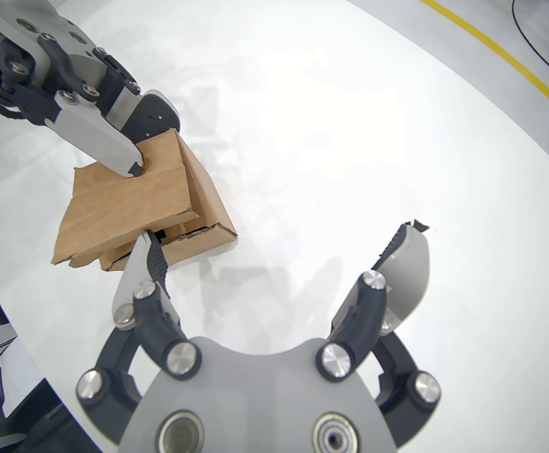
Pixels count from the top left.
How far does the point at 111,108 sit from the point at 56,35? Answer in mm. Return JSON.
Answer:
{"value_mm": 52}
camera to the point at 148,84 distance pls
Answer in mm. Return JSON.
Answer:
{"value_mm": 253}
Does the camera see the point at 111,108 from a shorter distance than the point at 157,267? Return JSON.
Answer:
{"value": false}
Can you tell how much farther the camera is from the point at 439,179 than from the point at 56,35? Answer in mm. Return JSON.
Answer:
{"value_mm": 108}
